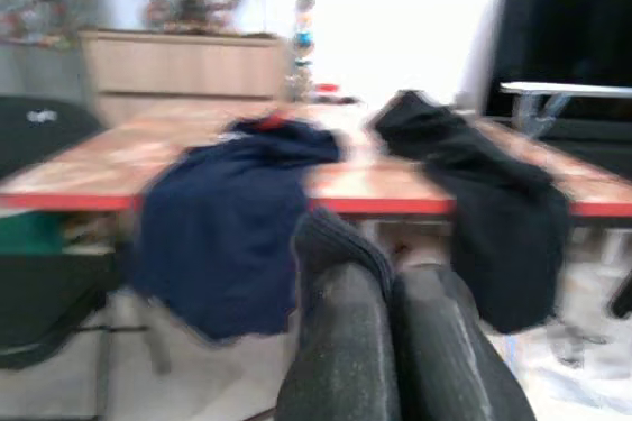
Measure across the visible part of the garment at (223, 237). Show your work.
Physical span ≈ 31.1 cm
Edge pixels: (195, 329), (259, 120)
Apparent span = √((259 - 195)² + (329 - 120)²) = 219 px
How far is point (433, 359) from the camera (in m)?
0.064
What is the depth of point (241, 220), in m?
0.530
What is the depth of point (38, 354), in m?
0.781
